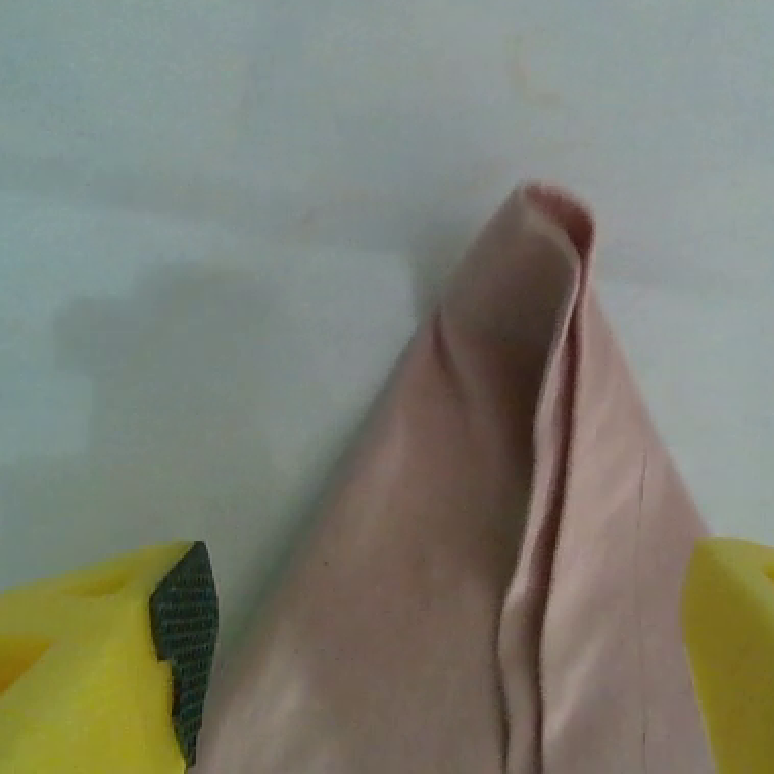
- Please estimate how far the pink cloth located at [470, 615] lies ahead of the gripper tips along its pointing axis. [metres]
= 0.024
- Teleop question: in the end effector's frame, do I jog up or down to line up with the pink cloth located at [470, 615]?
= down
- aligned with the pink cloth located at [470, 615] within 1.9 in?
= Yep.
